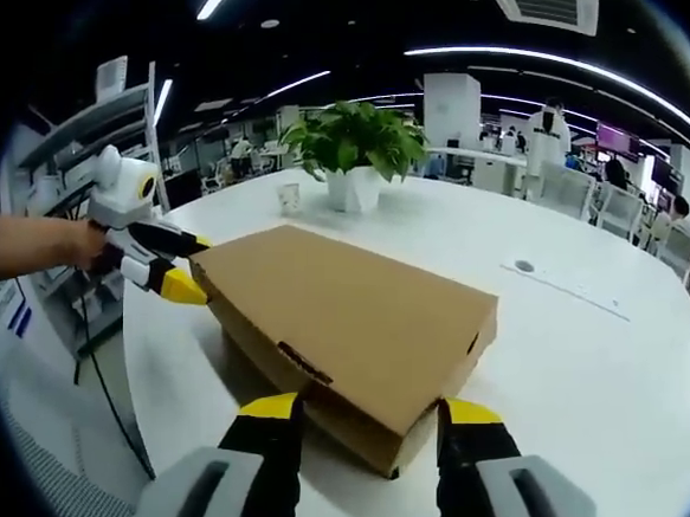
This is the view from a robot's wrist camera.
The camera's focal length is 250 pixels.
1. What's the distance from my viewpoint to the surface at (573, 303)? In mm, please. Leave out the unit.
271
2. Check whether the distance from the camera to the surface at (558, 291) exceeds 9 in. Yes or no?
Yes
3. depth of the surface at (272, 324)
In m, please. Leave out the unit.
0.131
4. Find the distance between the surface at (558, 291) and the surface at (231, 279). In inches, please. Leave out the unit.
18.1
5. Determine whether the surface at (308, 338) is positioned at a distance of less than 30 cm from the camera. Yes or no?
Yes
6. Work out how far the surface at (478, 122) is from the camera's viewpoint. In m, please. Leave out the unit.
4.352
